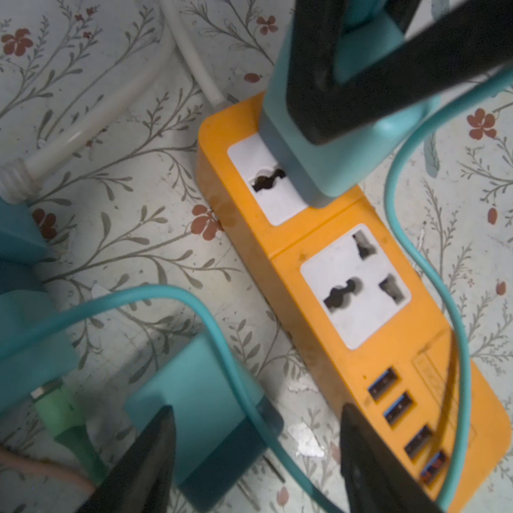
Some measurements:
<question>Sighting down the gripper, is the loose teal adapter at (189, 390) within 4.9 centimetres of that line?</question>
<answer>yep</answer>
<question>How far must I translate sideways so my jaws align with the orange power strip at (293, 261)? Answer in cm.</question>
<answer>1.4 centimetres to the right, more or less.</answer>
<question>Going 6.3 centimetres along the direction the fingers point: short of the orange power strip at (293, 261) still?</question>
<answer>nope</answer>
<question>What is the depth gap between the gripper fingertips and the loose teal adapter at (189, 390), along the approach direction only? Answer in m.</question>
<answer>About 0.007 metres, forward only.</answer>
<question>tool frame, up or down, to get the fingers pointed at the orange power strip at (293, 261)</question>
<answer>Move up.</answer>
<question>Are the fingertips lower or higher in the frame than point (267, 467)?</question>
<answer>In the frame, the fingertips appear higher than point (267, 467).</answer>
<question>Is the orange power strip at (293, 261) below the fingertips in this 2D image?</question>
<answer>Nope.</answer>
